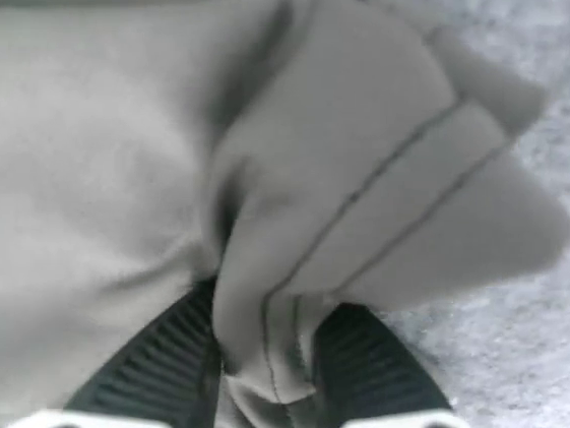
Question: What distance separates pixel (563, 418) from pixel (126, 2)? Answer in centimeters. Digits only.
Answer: 18.1

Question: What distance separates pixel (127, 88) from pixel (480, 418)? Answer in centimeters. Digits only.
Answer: 15.3

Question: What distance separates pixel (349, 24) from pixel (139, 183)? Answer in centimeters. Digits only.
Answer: 5.8

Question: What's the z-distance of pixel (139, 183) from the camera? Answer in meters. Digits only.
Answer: 0.107

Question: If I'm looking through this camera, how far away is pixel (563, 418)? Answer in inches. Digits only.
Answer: 6.1

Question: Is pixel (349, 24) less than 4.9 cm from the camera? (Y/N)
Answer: N

